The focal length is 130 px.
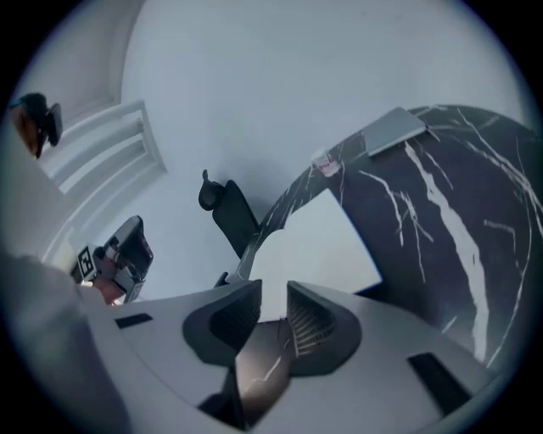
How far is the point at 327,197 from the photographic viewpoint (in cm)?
30.1

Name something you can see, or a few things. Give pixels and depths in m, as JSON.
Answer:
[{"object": "notebook", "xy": [316, 245], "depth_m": 0.228}]

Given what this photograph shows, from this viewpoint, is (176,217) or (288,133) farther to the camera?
(176,217)

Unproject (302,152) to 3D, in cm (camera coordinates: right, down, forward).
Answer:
(14.8, -31.4, 57.9)

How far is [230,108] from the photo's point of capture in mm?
523

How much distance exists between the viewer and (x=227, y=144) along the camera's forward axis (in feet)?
2.185

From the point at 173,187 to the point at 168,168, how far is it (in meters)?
0.195

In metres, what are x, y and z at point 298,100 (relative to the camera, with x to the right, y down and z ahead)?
(0.110, -0.493, 0.428)

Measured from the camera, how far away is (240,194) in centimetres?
62.7

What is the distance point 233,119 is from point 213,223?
85.4cm

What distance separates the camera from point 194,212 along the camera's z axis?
3.410 ft

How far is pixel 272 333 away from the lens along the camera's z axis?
0.511ft

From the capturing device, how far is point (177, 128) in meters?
0.663

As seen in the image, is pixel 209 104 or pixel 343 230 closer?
pixel 343 230

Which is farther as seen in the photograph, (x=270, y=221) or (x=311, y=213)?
(x=270, y=221)

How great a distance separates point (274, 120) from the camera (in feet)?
1.701

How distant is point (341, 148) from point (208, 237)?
3.629 ft

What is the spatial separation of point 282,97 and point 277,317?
0.731 metres
